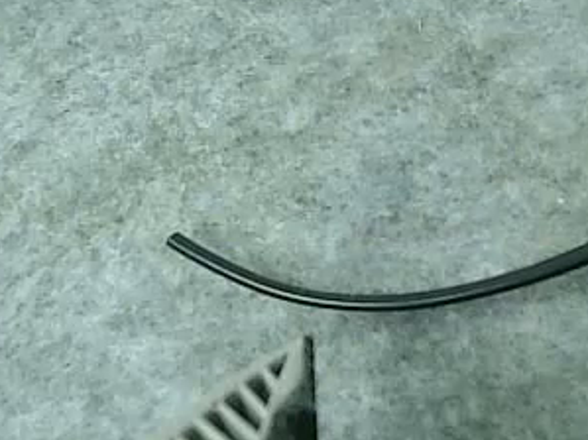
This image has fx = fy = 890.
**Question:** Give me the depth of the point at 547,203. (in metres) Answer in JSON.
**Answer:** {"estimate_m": 0.178}

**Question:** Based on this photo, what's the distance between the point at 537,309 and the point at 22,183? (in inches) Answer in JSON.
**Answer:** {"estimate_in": 4.9}

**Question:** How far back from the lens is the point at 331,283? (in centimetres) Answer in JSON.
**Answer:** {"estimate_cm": 18.4}

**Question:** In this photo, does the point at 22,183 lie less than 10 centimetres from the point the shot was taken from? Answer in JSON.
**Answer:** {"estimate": false}

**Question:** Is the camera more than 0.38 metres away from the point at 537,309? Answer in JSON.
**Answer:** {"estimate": false}

